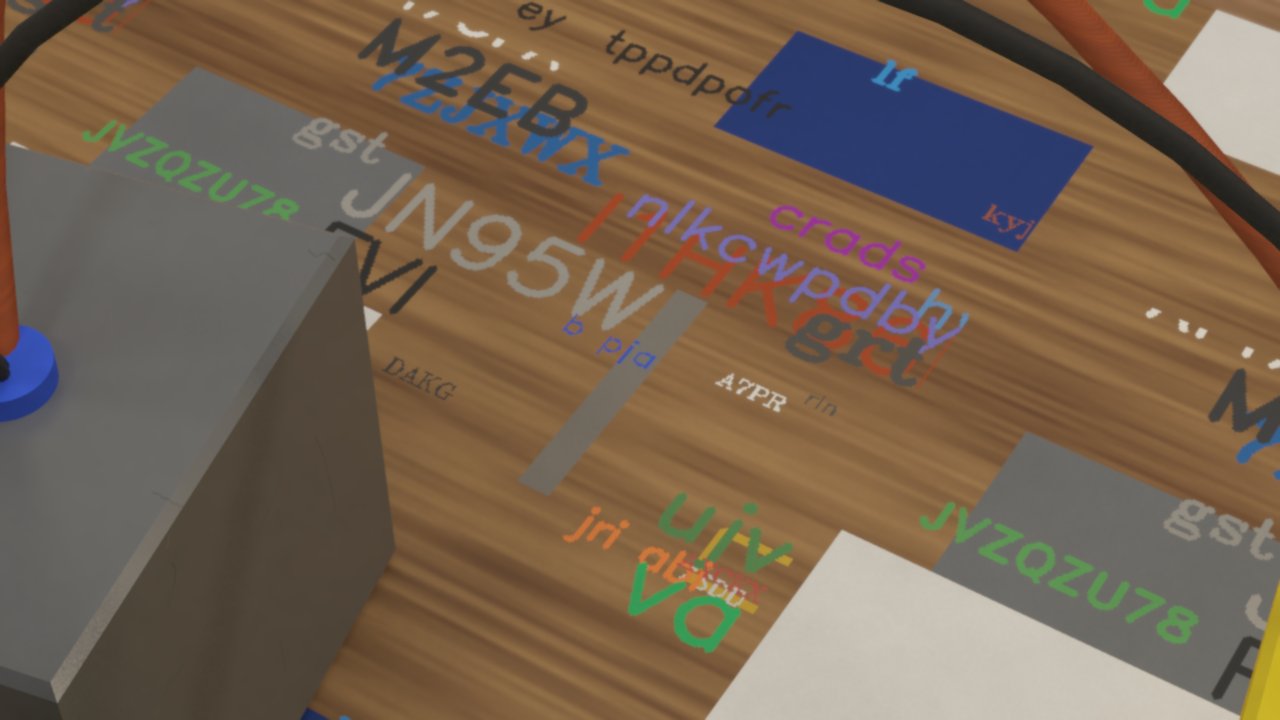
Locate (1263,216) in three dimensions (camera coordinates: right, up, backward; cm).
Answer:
(7.1, 1.6, -29.4)

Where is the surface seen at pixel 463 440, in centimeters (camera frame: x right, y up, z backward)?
(-3.9, -1.8, -56.4)

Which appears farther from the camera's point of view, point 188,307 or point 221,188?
point 221,188

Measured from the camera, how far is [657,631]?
0.53 meters

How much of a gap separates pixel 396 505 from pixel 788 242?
11.7 cm

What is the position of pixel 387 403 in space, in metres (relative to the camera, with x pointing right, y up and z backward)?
(-0.056, -0.010, -0.572)

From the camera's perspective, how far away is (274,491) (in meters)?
0.47

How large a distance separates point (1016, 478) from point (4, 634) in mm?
234

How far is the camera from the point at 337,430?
0.49 meters

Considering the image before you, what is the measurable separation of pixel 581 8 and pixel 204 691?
0.844ft

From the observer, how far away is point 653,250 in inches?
23.73

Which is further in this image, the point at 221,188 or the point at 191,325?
the point at 221,188

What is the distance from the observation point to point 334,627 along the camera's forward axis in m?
0.52

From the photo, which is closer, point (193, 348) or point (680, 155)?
point (193, 348)

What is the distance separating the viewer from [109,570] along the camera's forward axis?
0.42 meters

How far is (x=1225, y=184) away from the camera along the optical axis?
0.952ft

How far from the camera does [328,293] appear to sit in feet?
1.53

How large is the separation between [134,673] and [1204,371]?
0.856 feet

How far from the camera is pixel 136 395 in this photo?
44.5 cm

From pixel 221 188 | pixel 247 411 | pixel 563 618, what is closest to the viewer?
pixel 247 411

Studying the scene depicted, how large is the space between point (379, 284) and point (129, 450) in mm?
165

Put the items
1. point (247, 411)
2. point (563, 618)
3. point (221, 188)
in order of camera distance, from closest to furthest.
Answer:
point (247, 411) → point (563, 618) → point (221, 188)
